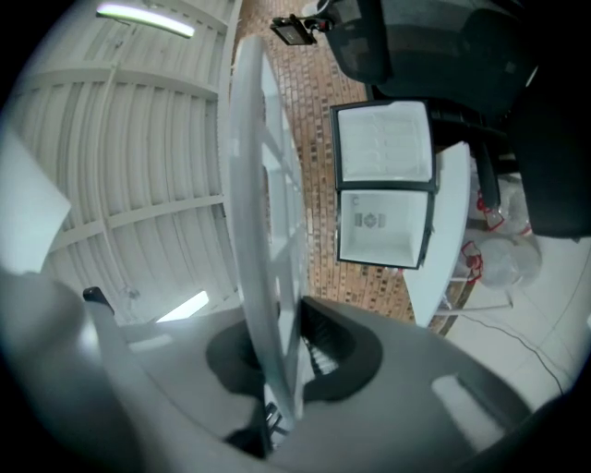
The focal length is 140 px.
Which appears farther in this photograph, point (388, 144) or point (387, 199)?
point (387, 199)

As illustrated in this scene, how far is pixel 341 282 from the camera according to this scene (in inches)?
47.28

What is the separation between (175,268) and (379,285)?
6.990 ft

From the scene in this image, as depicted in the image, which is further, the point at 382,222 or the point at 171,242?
the point at 171,242

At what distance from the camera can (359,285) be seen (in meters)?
1.12

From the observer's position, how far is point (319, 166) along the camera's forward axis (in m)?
1.01

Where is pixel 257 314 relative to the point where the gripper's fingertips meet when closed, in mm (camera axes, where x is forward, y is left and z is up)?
(-55, 10, 19)

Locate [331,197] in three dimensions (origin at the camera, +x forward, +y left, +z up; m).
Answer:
(1.034, -0.270, 0.271)

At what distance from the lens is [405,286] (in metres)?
0.94

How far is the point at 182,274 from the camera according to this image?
1.37 meters

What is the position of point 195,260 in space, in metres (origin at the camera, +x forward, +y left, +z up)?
(1.525, 1.293, -0.363)

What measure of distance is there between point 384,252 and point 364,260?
157 mm

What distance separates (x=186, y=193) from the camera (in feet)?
4.54

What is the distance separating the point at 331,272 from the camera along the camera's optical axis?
3.999 feet

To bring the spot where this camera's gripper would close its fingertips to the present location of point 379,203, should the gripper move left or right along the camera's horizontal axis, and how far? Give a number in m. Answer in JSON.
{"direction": "right", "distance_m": 0.506}

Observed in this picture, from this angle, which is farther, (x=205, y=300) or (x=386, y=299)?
(x=205, y=300)

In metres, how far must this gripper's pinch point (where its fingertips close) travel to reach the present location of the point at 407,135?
0.71

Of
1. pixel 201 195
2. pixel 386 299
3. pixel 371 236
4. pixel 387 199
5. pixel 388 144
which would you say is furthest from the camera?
pixel 201 195

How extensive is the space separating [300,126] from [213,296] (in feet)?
7.65

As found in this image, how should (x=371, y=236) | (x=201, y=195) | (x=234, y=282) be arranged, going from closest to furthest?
(x=371, y=236), (x=201, y=195), (x=234, y=282)

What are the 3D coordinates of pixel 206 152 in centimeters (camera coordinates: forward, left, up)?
(152.1, 121.0, 106.7)

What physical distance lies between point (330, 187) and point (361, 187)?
46.4 cm

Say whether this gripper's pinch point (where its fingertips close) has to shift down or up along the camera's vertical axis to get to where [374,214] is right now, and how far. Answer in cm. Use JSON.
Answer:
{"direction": "up", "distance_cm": 16.2}

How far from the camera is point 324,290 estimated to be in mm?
1309

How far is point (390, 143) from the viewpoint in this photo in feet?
1.50

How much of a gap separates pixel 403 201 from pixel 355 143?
450 mm

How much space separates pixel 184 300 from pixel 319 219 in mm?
1507
